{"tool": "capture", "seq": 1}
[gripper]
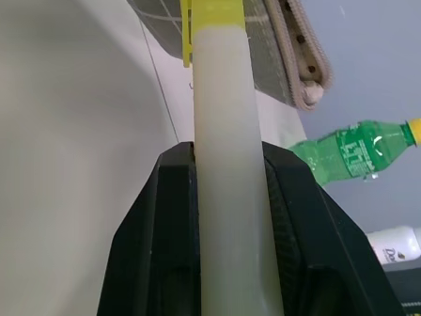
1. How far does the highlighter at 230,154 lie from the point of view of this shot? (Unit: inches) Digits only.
3.0
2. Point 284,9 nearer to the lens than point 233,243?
no
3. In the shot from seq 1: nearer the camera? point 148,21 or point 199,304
point 199,304
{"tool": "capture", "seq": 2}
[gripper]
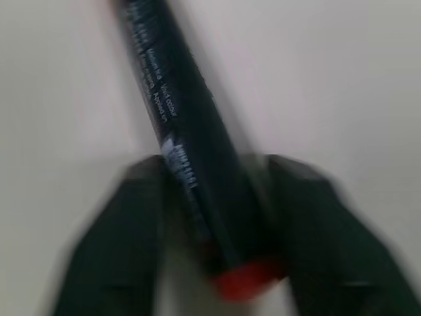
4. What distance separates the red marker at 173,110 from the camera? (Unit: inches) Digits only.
3.7
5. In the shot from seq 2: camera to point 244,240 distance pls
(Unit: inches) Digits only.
3.3
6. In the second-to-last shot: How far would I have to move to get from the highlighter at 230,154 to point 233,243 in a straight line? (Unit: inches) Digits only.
0.7
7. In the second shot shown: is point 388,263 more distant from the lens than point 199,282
no
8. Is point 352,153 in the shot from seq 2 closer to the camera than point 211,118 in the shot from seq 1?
no
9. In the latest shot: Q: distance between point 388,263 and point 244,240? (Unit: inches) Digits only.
1.1
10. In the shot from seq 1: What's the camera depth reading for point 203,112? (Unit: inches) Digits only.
3.3
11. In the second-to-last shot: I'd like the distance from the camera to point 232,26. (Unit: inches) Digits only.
3.8
